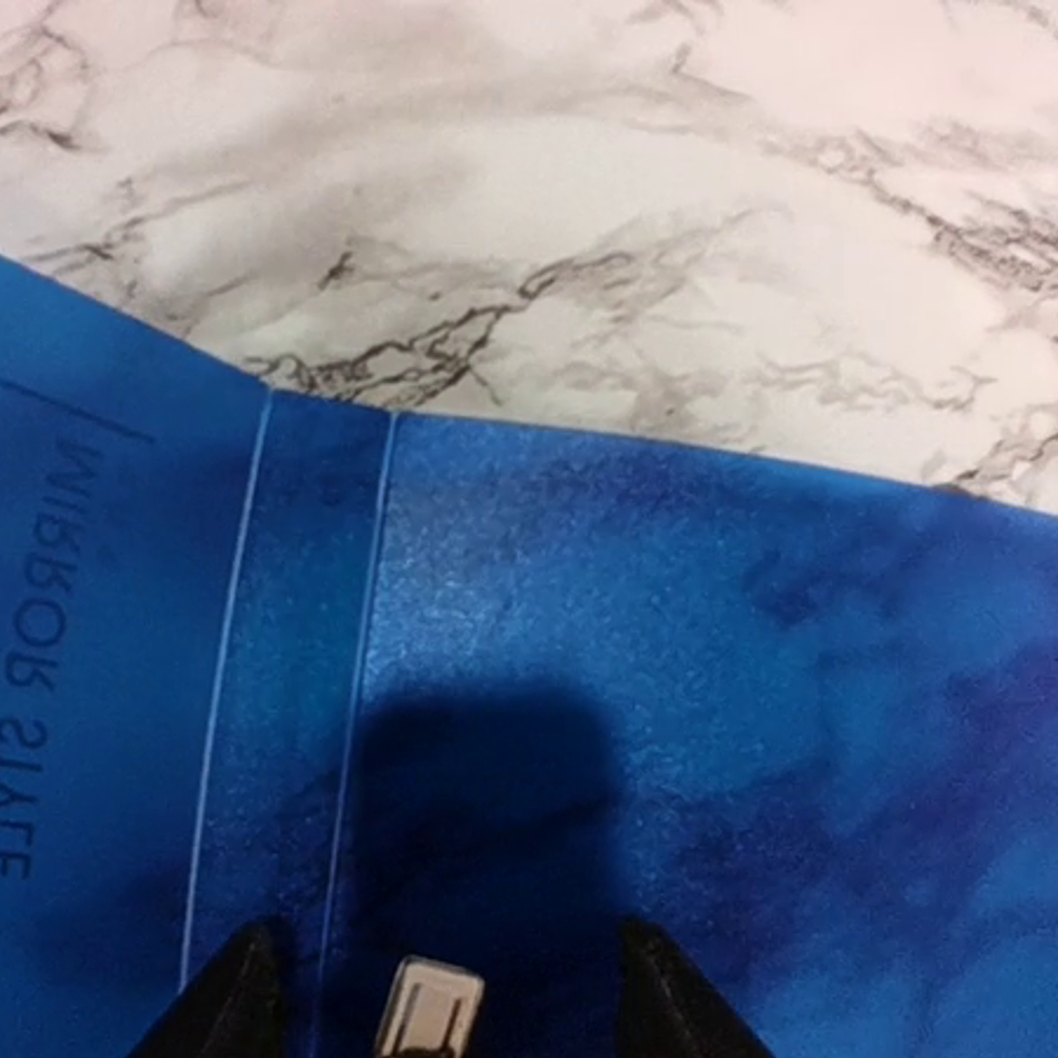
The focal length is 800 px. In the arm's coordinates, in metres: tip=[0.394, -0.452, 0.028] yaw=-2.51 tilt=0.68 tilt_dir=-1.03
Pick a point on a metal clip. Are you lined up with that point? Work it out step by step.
Metal clip: pixel (436, 998)
Where the gripper would land if it went straight down: (450, 967)
Offset right in the picture ≈ -0.002 m
Offset up in the picture ≈ -0.001 m
Picture right, in the arm's axes = (cos(yaw), sin(yaw)) = (cos(-2.51), sin(-2.51)) = (-0.807, -0.590)
Picture up, in the arm's axes = (-sin(yaw), cos(yaw)) = (0.590, -0.807)
Move = offset right × picture right + offset up × picture up = -0.002 × (-0.807, -0.590) + (-0.001) × (0.590, -0.807) = (0.001, 0.002) m
New position = tip + move = (0.394, -0.452) + (0.001, 0.002) = (0.395, -0.450) m
Distance to move = √(0.001² + 0.002²) = 0.002 m
Lined up (within 0.02 m)? 0.002 < 0.02, so yes
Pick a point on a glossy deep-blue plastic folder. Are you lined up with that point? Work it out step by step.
Glossy deep-blue plastic folder: pixel (316, 694)
Where the gripper would land if it went straight down: (450, 967)
Offset right in the picture ≈ -0.017 m
Offset up in the picture ≈ 0.036 m
Picture right, in the arm's axes = (cos(yaw), sin(yaw)) = (cos(-2.51), sin(-2.51)) = (-0.807, -0.590)
Picture up, in the arm's axes = (-sin(yaw), cos(yaw)) = (0.590, -0.807)
Move = offset right × picture right + offset up × picture up = -0.017 × (-0.807, -0.590) + 0.036 × (0.590, -0.807) = (0.035, -0.019) m
New position = tip + move = (0.394, -0.452) + (0.035, -0.019) = (0.429, -0.471) m
Distance to move = √(0.035² + (-0.019)²) = 0.040 m
Lined up (within 0.02 m)? 0.040 ≥ 0.02, so no
